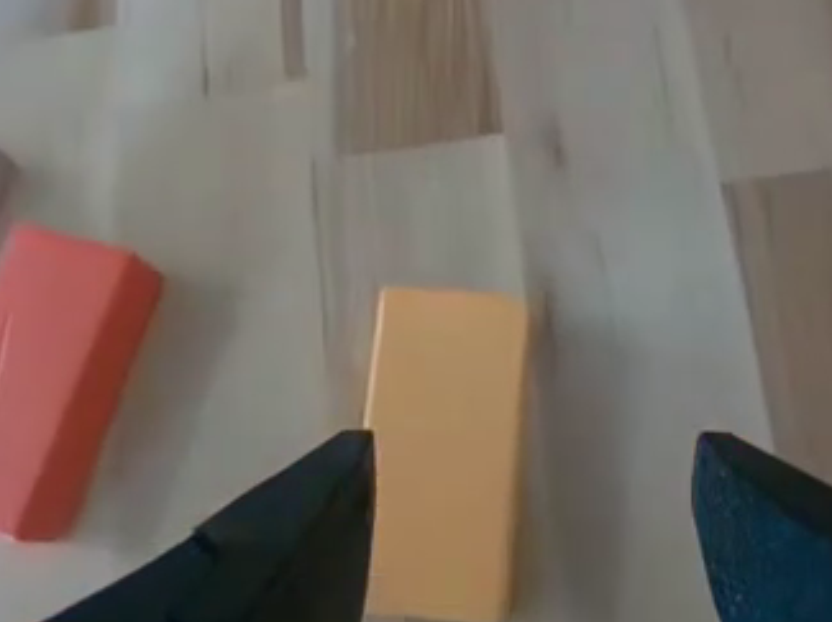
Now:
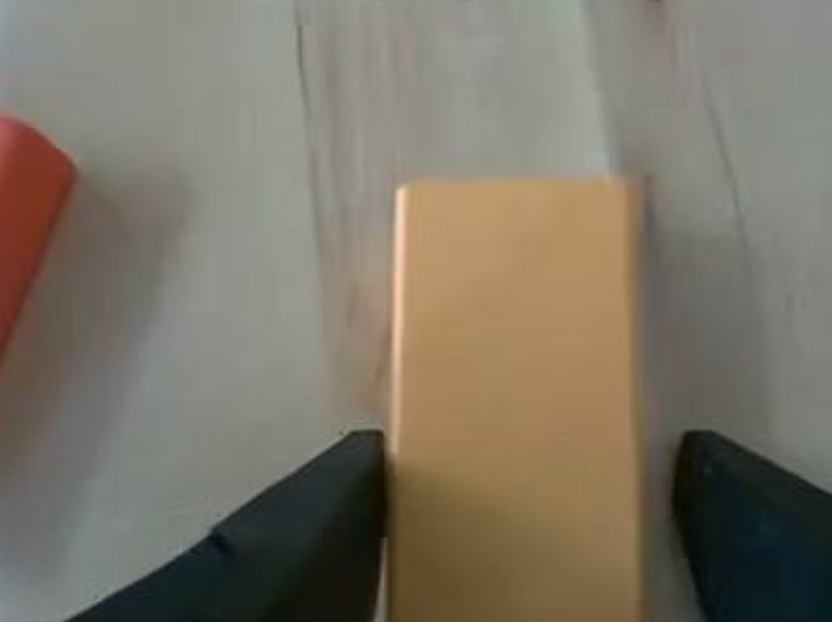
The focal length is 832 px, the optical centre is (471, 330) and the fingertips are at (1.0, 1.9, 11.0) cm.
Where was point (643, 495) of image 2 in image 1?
[522, 505]
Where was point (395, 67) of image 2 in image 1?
[379, 207]
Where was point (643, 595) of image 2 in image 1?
[511, 565]
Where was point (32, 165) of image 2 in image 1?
[137, 283]
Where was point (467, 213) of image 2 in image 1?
[415, 319]
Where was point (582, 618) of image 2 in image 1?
[466, 576]
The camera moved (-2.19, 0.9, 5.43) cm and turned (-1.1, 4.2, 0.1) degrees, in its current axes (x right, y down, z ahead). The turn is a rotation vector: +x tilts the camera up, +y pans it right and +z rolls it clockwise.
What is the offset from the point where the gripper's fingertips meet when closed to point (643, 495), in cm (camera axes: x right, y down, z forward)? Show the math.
In image 1: (522, 505)
Lens distortion: small
Corrected for the turn = (522, 505) rotated by (1.1, -4.2, -0.1) degrees = (461, 488)
Disparity in x = 461 − 643 = -182 px
Pixels from centre = 461 − 471 = -10 px
Depth = (focal length × move right − pixels from centre × move ahead) / disparity = (832 × (-2.19) − (-10) × 5.43) / (-182) = (-1822.08 − (-54.3)) / (-182) = -1767.78 / (-182) = 9.7 cm
Right of the camera = (x − centre x) × depth / focal length = (643 − 471) × 9.7 / 832 = 2.0 cm
Down from the camera = (y − centre y) × depth / focal length = (495 − 330) × 9.7 / 832 = 1.9 cm
Offset = (right, down, depth) − fingertips = (2.0, 1.9, 9.7) − (1.0, 1.9, 11.0) = (1.0, 0.0, -1.3) cm
Between the fingers? yes
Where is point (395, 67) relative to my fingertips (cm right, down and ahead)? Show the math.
In image 1: (379, 207)
Lens distortion: small
Corrected for the turn = (379, 207) rotated by (1.1, -4.2, -0.1) degrees = (316, 189)
Disparity in y = 189 − 67 = 122 px
Pixels from centre = 189 − 330 = -141 px
Depth = (focal length × move down − pixels from centre × move ahead) / disparity = (832 × 0.9 − (-141) × 5.43) / 122 = (748.8 − (-765.63)) / 122 = 1514.43 / 122 = 12.4 cm
Right of the camera = (x − centre x) × depth / focal length = (395 − 471) × 12.4 / 832 = -1.1 cm
Down from the camera = (y − centre y) × depth / focal length = (67 − 330) × 12.4 / 832 = -3.9 cm
Offset = (right, down, depth) − fingertips = (-1.1, -3.9, 12.4) − (1.0, 1.9, 11.0) = (-2.1, -5.8, 1.4) cm
Between the fingers? no
